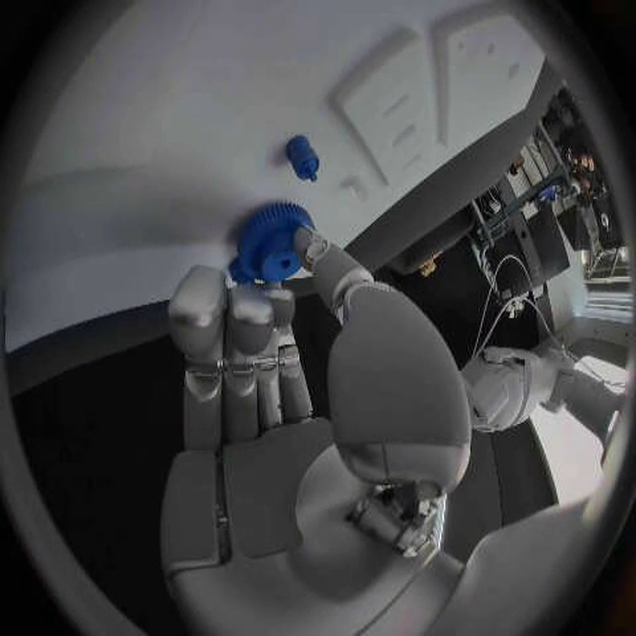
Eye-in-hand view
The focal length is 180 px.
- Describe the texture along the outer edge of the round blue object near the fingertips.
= ridged with gear-like teeth
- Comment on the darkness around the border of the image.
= The corners are black and heavily vignetted, as if seen through a round fisheye lens.
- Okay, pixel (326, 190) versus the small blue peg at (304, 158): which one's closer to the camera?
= small blue peg at (304, 158)
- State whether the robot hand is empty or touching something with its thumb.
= touching something with its thumb
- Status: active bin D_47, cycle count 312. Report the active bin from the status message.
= D_47
